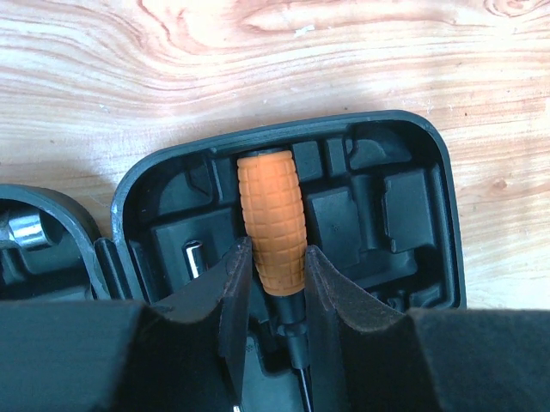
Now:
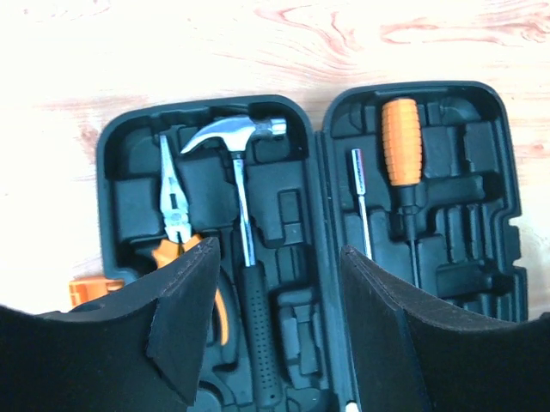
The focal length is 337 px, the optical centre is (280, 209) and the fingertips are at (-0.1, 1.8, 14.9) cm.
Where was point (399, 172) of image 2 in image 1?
[271, 279]
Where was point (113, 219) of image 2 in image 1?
out of view
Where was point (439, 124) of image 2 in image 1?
[344, 171]
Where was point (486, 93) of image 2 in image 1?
[417, 127]
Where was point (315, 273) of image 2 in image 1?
out of view
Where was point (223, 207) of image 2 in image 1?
out of view
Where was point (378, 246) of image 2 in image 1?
[248, 386]
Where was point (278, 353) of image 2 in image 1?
out of view
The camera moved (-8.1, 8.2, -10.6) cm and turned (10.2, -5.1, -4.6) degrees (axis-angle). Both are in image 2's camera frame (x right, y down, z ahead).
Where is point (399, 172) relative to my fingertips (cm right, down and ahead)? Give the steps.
Match in image 1: (271, 279)
Lens distortion: small
Corrected for the turn = (271, 279) rotated by (-10.2, 5.1, 4.6) degrees = (293, 345)
Parallax in y = 345 - 172 = 173 px
Pixels from centre = 345 - 209 = 136 px
Depth = (focal length * move down - pixels from centre * move ahead) / parallax = (337 * 8.2 - 136 * (-10.6)) / 173 = (2763.4 - (-1441.6)) / 173 = 4205 / 173 = 24.3 cm
Right of the camera = (x - centre x) * depth / focal length = (399 - 280) * 24.3 / 337 = 8.6 cm
Down from the camera = (y - centre y) * depth / focal length = (172 - 209) * 24.3 / 337 = -2.7 cm
Offset = (right, down, depth) - fingertips = (8.6, -2.7, 24.3) - (-0.1, 1.8, 14.9) = (8.7, -4.5, 9.4) cm
If I closed now, would that point be between the fingertips? no
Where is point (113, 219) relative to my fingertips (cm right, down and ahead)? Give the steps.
Match in image 1: out of view, so can't triangulate
Estimated depth: about 21.8 cm
Right of the camera = (x - centre x) * depth / focal length = (113 - 280) * 21.8 / 337 = -10.8 cm
Down from the camera = (y - centre y) * depth / focal length = (219 - 209) * 21.8 / 337 = 0.6 cm
Offset = (right, down, depth) - fingertips = (-10.8, 0.6, 21.8) - (-0.1, 1.8, 14.9) = (-10.7, -1.2, 6.9) cm
If I closed now, would that point be between the fingertips? no
